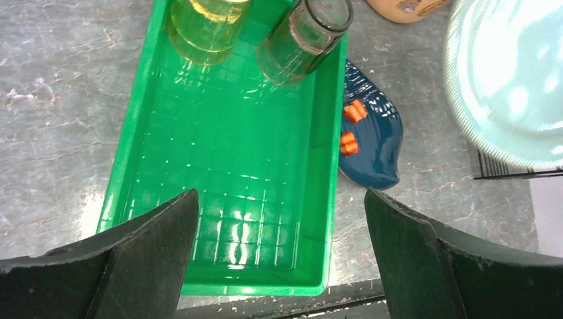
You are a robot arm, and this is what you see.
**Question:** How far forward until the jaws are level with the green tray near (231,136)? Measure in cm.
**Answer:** 18.2

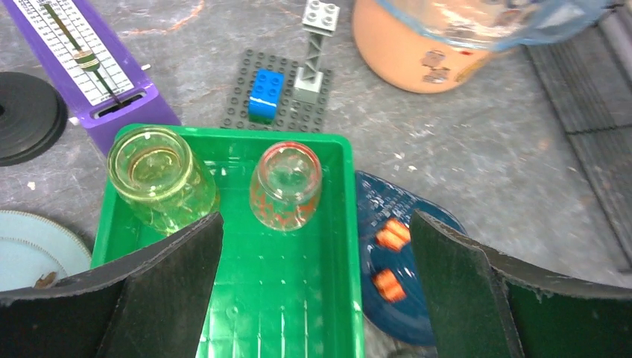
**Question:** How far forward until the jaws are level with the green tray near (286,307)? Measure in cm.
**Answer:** 3.8

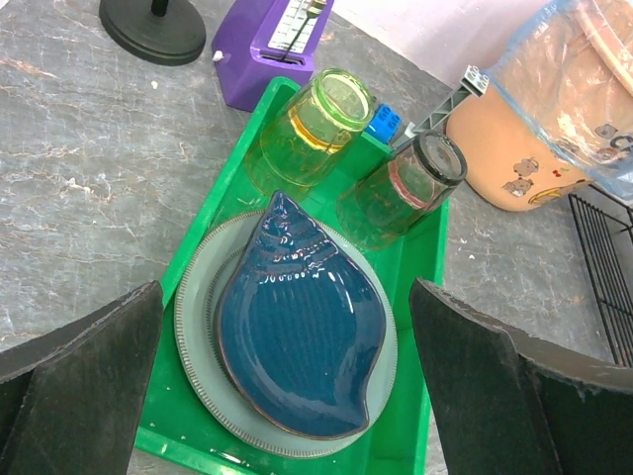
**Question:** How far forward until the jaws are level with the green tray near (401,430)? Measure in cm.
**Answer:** 2.4

